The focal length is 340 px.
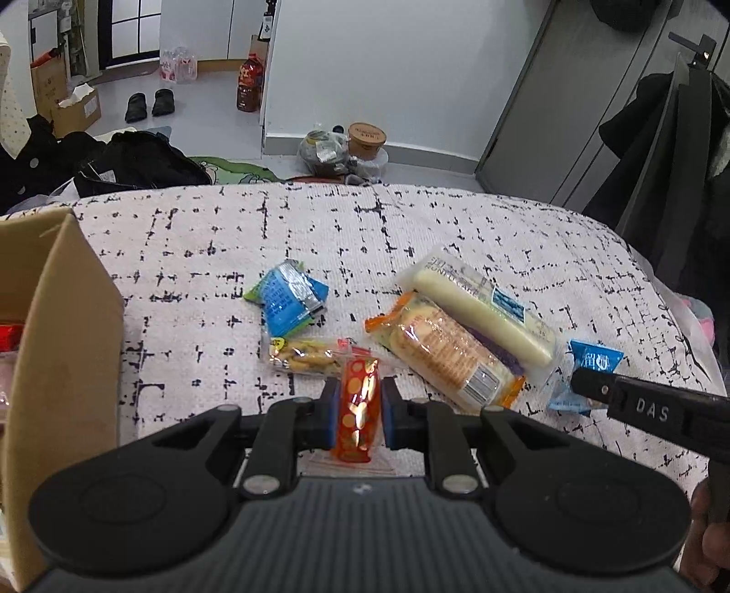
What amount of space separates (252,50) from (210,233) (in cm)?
161.8

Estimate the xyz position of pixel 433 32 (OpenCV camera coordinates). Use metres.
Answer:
(0.254, -0.954, 0.890)

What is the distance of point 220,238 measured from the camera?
24.6 cm

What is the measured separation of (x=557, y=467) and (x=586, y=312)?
26.2 centimetres

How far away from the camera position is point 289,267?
212 millimetres

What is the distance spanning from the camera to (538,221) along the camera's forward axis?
0.337 m

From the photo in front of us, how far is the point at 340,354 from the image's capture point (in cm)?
19.5

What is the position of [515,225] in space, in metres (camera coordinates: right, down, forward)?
(0.158, -0.080, 0.316)

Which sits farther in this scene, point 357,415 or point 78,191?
point 78,191

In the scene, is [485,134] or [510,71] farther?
[485,134]

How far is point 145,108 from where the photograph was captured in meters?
1.196

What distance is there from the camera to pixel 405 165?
4.338 ft

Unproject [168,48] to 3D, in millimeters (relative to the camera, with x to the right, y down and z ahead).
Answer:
(-1242, -1655, 1451)

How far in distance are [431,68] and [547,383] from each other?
1.225 metres

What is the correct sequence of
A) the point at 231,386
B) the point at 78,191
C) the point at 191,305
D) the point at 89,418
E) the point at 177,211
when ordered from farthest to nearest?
the point at 78,191
the point at 177,211
the point at 191,305
the point at 231,386
the point at 89,418

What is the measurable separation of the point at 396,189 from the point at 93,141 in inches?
50.21

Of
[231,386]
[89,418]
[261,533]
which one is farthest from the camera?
[231,386]

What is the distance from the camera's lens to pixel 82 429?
0.333 feet

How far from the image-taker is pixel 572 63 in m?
0.776

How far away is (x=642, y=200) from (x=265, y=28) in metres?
1.395

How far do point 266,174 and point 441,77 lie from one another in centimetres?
74.4

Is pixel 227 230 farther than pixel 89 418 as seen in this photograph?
Yes

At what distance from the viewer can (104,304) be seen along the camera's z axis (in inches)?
5.57
